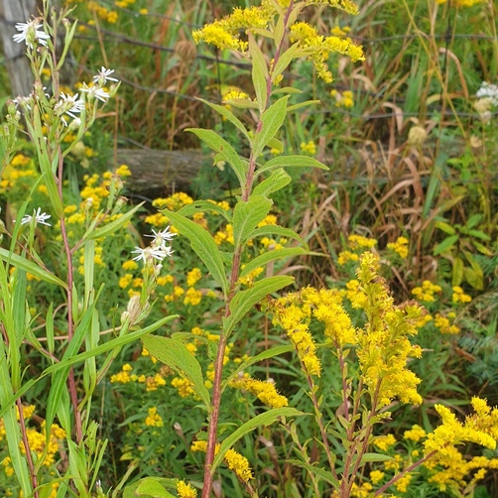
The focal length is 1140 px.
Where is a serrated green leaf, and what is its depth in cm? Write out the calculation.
Pixel: (200, 246)
Edge pixels: (176, 212), (227, 285)
Size in the image = sqrt((227 - 176)^2 + (285 - 212)^2) = 89 px
True size ≈ 6.7 cm
Distance from the camera = focal length * true size / size in the image = 1140 * 6.7 / 89 = 85.8 cm
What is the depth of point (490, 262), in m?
1.733
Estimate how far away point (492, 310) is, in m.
1.678
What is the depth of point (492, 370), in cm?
155.2
